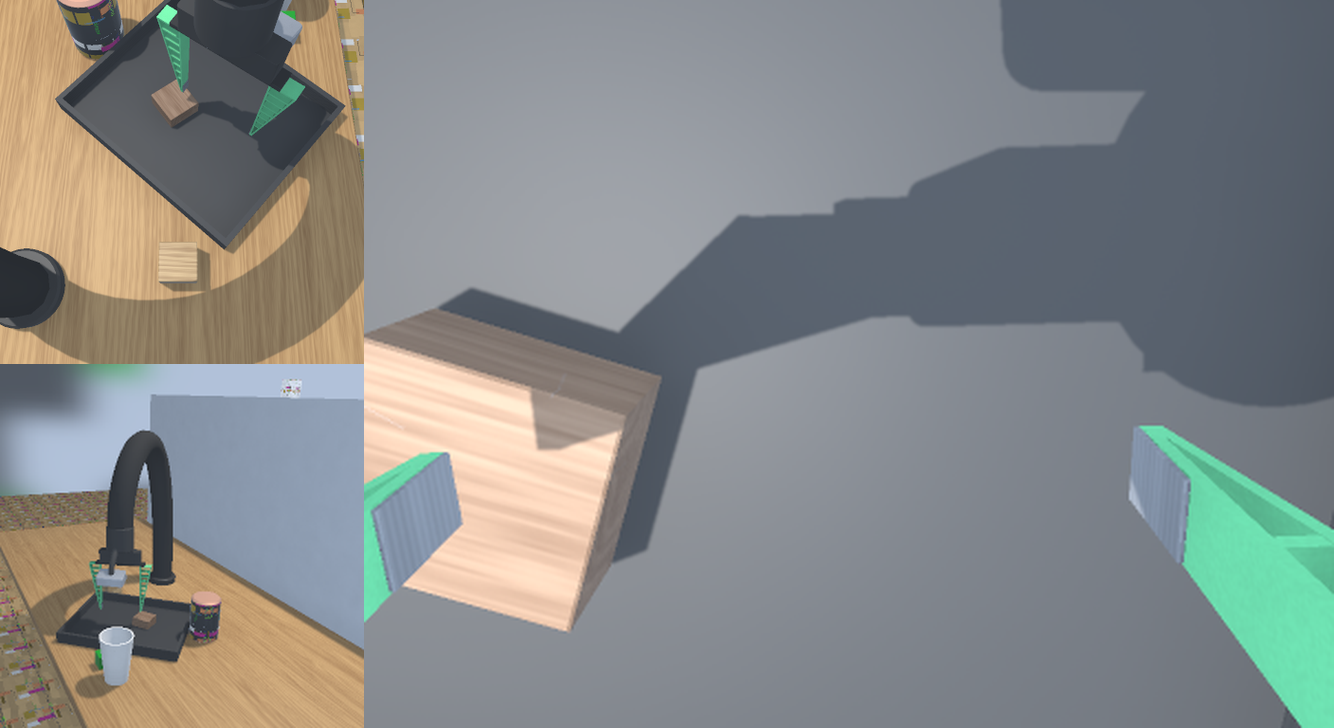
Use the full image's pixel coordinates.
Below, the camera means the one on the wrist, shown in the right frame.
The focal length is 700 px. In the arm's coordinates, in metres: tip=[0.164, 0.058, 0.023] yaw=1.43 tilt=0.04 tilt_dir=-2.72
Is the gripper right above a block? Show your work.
Block: pixel (513, 455)
Going straight down, the gripper lands at: (814, 385)
Gap right in the picture ≈ -0.051 m
Gap up in the picture ≈ -0.003 m
Picture right, in the arm's axes = (cos(yaw), sin(yaw)) = (cos(1.43), sin(1.43)) = (0.140, 0.990)
Picture up, in the arm's axes = (-sin(yaw), cos(yaw)) = (-0.990, 0.140)
Move = gap right · picture right + gap up · picture up = -0.051 · (0.140, 0.990) + (-0.003) · (-0.990, 0.140) = (-0.004, -0.051) m
Goal = tip + move = (0.164, 0.058) + (-0.004, -0.051) = (0.160, 0.007) m
Length of the move = √((-0.004)² + (-0.051)²) = 0.051 m
Lined up (within 0.02 m)? 0.051 ≥ 0.02, so no
